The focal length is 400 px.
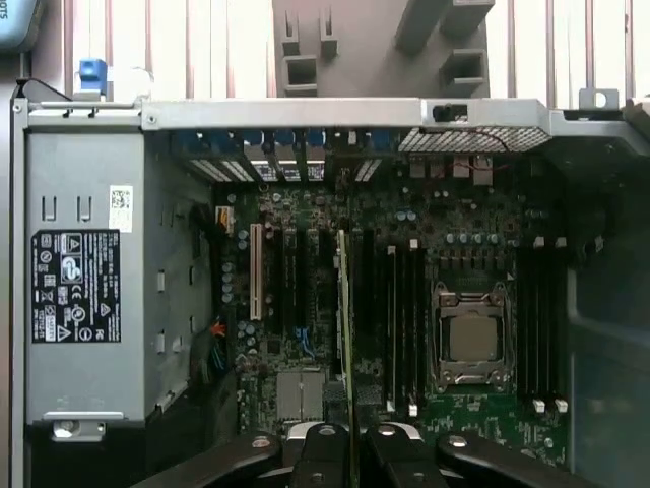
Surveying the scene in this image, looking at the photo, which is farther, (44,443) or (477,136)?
(477,136)

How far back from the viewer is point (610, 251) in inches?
12.69

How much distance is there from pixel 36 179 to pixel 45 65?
24.1cm

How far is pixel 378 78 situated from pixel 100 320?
1.041 feet

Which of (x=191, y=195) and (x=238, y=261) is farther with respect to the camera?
(x=238, y=261)

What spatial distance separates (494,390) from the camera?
37.3 centimetres

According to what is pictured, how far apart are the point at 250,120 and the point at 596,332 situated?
326 millimetres

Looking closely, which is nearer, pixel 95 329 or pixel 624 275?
pixel 95 329

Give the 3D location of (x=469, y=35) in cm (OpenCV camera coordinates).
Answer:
(14.3, -21.0, 38.9)

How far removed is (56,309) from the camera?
22.5 cm

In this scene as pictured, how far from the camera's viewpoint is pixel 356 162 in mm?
283

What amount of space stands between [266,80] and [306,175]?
0.399 feet

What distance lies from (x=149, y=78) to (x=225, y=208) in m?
0.161

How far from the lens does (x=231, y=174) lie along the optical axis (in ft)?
1.073

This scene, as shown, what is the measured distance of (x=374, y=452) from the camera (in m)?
0.100

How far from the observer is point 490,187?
1.225ft

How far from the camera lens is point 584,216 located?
13.75 inches

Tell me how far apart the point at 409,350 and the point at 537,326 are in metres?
0.122

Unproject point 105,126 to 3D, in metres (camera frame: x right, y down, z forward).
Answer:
(-0.122, -0.069, 0.223)

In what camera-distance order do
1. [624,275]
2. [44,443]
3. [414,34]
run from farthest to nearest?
[414,34]
[624,275]
[44,443]

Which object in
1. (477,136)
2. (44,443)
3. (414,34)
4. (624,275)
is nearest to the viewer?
(44,443)

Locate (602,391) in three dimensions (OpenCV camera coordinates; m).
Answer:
(0.231, 0.117, 0.329)

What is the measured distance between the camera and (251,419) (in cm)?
37.0
